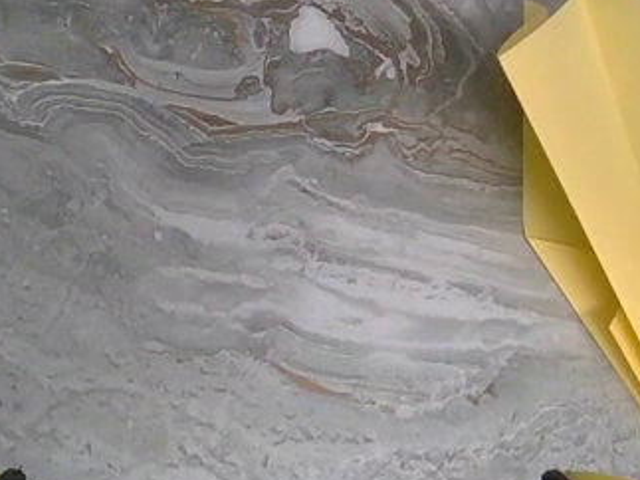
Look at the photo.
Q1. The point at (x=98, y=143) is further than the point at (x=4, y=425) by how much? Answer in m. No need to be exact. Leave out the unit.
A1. 0.03

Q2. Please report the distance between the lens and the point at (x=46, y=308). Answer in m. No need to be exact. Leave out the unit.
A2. 0.20

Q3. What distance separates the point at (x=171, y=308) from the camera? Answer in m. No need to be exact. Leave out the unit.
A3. 0.21

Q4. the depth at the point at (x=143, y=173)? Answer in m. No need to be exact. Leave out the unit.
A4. 0.22

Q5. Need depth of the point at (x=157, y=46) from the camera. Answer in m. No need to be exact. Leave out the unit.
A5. 0.23

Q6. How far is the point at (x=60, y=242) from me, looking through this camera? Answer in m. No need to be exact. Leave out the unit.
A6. 0.20

